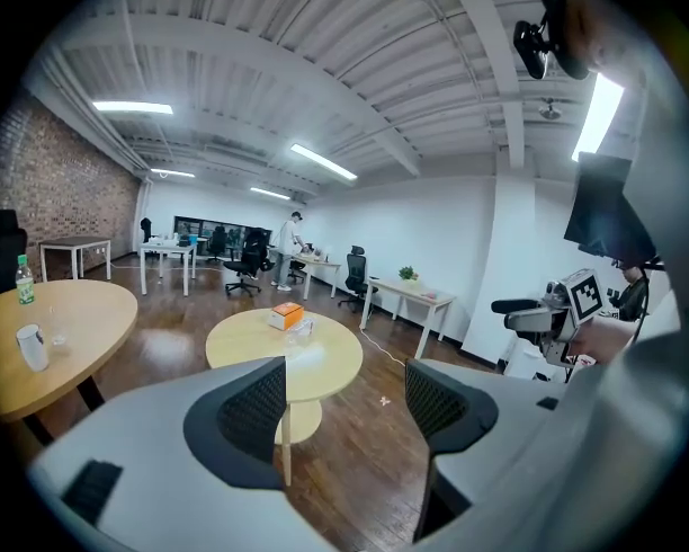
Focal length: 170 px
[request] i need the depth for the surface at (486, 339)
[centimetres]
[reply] 177.8
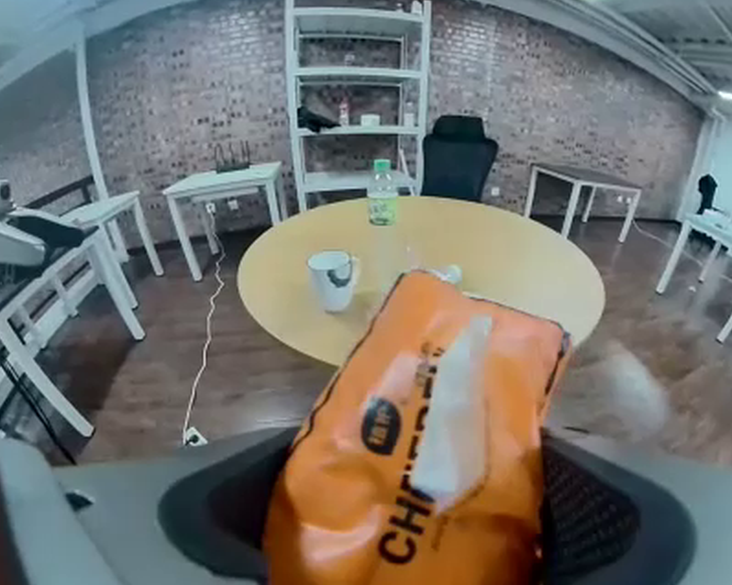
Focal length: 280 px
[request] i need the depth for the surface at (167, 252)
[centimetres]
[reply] 276.1
